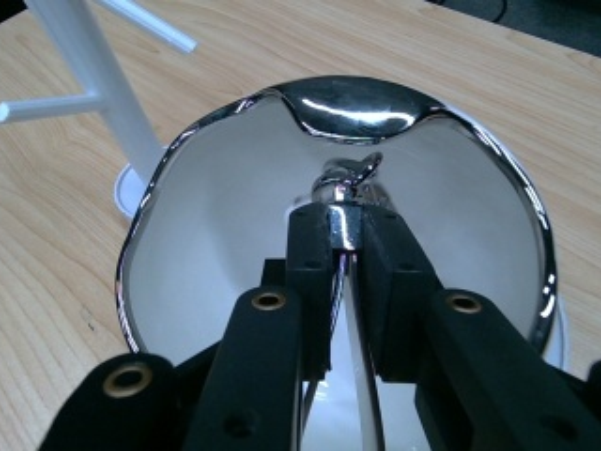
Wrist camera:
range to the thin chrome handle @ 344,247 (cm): 10
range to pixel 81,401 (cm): 5
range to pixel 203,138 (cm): 14
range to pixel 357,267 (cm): 10
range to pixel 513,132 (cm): 26
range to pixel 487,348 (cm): 6
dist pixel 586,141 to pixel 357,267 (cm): 23
